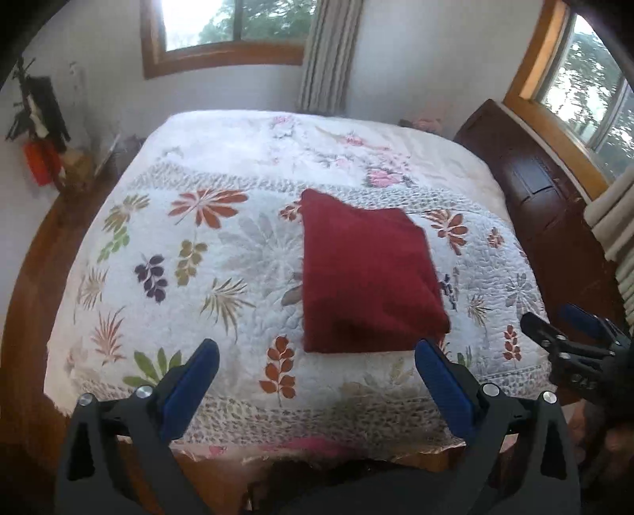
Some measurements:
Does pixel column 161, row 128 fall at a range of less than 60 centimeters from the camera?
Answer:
no
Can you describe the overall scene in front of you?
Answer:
A bed with a light, patterned cover stands in a room with pale walls and a wooden floor, and a dark red piece of fabric lies on top of it. There are wood-framed windows with curtains and a dark wooden headboard on the right. Black gripper arms with blue pads reach in from the bottom of the view.
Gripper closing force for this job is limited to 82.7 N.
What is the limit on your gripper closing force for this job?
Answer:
82.7 N
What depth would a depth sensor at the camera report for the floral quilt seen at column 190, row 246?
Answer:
41.9 centimeters
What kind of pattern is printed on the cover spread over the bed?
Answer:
Colourful leaves and flowers
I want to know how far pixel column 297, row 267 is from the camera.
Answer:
43.9 centimeters
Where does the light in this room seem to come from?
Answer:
Daylight through the windows
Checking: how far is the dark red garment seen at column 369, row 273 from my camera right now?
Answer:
41.6 centimeters
